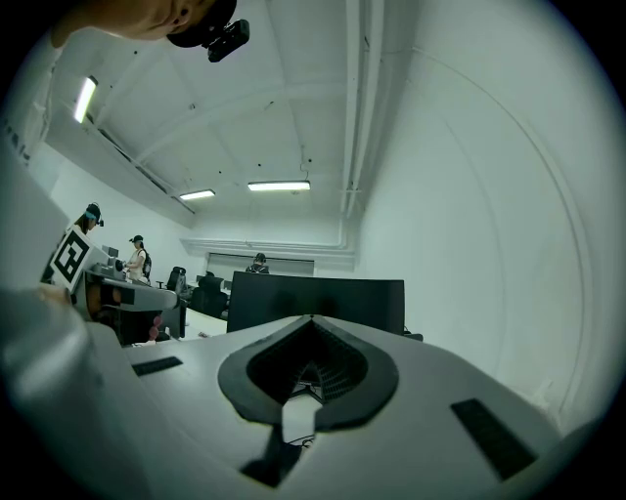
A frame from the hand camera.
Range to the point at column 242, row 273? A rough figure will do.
0.5 meters
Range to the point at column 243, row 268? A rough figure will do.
4.2 meters
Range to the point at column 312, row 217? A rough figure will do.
3.7 meters
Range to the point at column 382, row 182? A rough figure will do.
1.8 meters
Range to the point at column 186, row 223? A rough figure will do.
4.2 meters
